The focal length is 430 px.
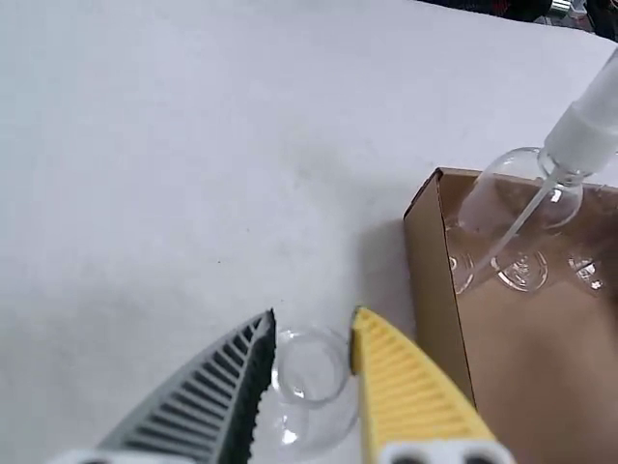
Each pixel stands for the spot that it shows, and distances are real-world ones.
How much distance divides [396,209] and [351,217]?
2.9cm

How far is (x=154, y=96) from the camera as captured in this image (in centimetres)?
26.5

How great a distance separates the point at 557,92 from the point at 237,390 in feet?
1.128

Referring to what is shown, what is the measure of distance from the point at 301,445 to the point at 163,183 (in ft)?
0.498

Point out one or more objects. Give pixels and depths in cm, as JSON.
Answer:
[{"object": "box wall", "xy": [430, 262], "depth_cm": 22.1}]

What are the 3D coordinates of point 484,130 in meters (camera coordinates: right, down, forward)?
(0.121, -0.071, 0.302)

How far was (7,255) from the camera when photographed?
0.690ft

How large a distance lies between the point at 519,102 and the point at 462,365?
0.727ft

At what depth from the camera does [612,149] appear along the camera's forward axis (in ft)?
0.495

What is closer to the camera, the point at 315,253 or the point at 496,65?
the point at 315,253

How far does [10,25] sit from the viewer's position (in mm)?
269

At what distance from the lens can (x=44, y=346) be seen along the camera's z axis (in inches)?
7.75

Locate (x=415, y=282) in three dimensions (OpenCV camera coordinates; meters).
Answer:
(0.058, 0.026, 0.236)

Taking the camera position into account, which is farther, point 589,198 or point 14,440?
point 589,198

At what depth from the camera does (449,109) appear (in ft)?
1.000

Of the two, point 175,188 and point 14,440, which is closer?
point 14,440

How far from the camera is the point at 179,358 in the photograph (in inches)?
8.04

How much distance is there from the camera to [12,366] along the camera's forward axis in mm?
191
